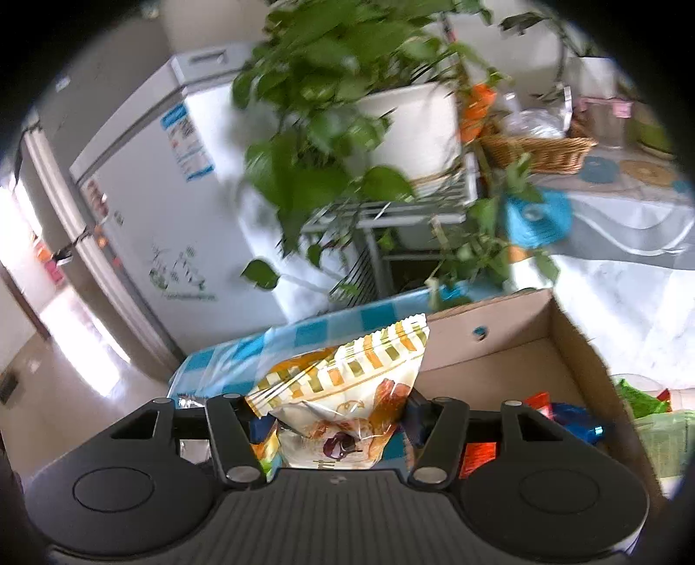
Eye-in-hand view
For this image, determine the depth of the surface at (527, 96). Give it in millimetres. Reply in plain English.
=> That's 503 mm.
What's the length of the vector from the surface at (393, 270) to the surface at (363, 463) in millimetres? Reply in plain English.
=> It comes to 686 mm.
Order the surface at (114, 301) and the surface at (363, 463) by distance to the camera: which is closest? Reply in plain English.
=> The surface at (363, 463) is in front.
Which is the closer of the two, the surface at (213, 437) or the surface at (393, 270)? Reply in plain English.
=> Closer: the surface at (213, 437)
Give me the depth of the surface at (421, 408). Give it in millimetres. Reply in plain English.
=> About 98 mm.
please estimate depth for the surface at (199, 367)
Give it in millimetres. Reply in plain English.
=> Roughly 523 mm.
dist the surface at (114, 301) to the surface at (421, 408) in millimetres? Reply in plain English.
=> Around 908 mm.
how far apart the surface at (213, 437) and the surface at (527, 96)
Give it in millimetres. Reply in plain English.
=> I get 770 mm.
